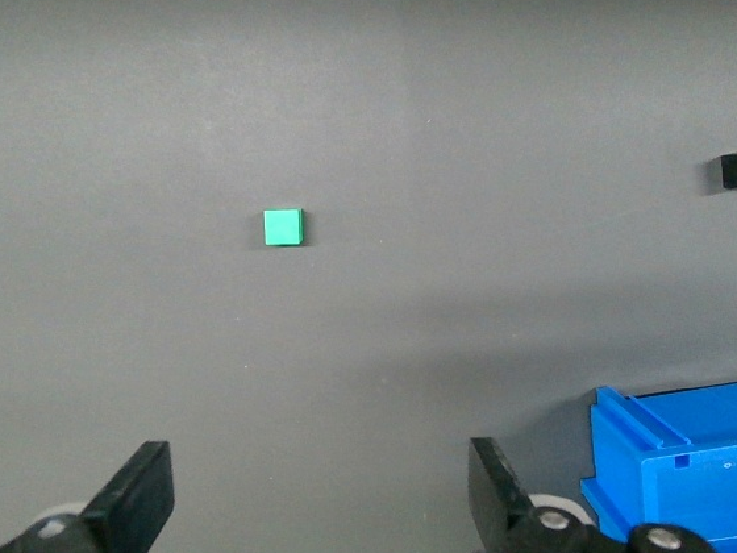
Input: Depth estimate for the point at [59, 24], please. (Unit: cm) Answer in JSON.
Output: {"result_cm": 51.3}
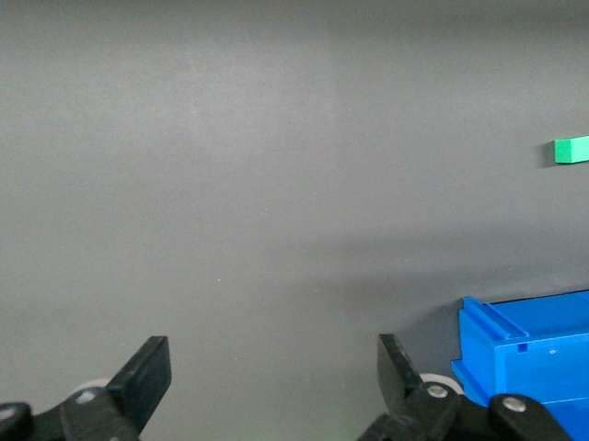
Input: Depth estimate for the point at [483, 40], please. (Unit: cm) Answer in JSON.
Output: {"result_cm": 51.6}
